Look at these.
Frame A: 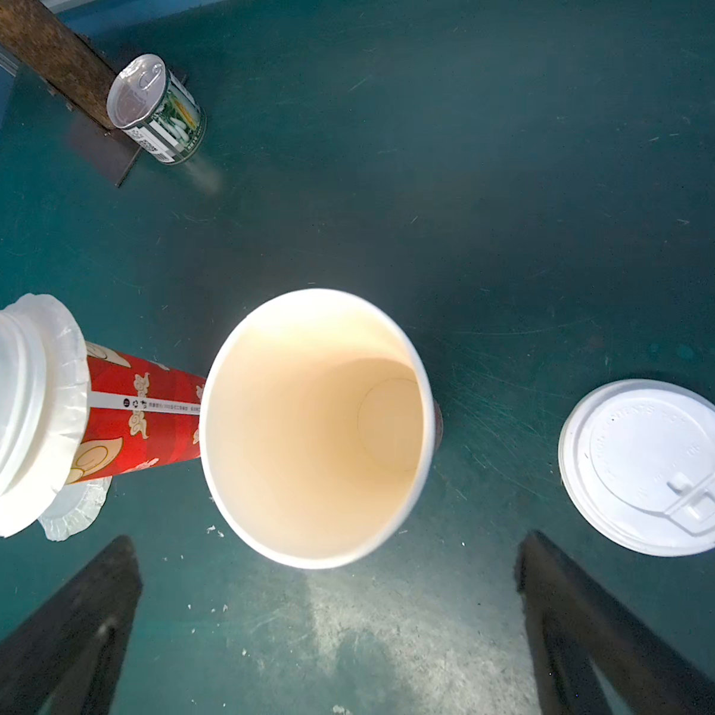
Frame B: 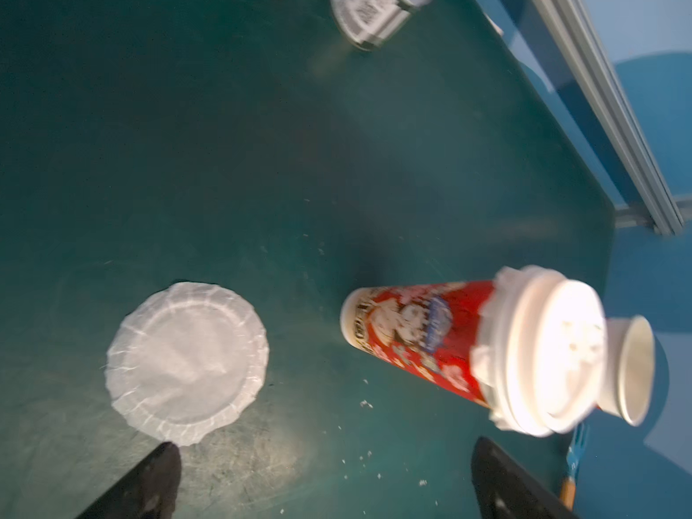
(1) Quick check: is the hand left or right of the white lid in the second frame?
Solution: Right.
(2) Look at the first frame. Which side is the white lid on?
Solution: Right.
